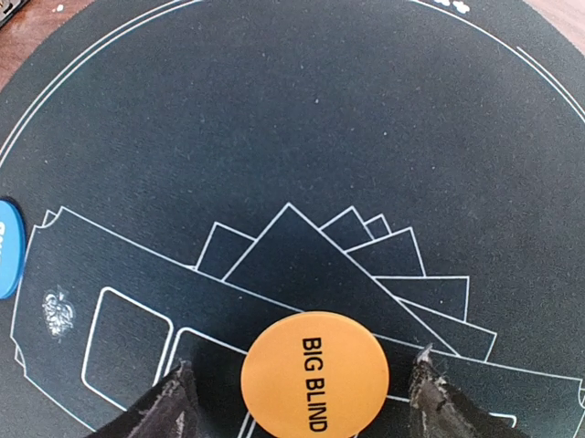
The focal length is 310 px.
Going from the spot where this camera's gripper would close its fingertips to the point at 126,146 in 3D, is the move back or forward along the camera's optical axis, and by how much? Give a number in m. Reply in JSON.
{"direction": "forward", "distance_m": 0.018}

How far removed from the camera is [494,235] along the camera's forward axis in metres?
0.100

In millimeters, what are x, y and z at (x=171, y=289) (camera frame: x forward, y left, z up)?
(100, 44, -25)

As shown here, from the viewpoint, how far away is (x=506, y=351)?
0.092 m

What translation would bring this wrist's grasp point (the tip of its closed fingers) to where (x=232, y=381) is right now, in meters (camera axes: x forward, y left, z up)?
(0.002, 0.024, -0.002)

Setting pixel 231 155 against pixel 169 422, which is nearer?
pixel 169 422

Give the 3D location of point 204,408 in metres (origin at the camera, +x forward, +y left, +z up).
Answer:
(0.093, 0.033, -0.068)

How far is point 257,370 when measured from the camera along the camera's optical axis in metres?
0.092

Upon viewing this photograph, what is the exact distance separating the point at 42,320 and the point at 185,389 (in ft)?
0.263

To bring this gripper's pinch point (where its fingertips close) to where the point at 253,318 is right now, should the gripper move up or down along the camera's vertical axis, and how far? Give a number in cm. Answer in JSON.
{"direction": "up", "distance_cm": 2.1}

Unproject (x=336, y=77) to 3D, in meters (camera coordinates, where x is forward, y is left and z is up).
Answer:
(0.112, -0.016, 0.054)

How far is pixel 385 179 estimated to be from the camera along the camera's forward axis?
0.104 m

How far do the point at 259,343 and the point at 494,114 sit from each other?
0.420 ft

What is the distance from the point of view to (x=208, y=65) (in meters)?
0.115

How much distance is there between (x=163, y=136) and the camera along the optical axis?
0.110 meters

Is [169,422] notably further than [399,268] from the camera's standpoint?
No

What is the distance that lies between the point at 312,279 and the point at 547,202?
10.4 centimetres

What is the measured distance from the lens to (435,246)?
0.100 meters

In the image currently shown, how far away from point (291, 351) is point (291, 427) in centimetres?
2.9

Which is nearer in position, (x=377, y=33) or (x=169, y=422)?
(x=169, y=422)

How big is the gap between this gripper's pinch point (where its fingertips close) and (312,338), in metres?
0.016

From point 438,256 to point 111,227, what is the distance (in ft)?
0.394

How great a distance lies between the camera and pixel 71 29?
4.96 inches

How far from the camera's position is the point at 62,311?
9.9cm

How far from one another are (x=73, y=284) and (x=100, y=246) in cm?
2.1
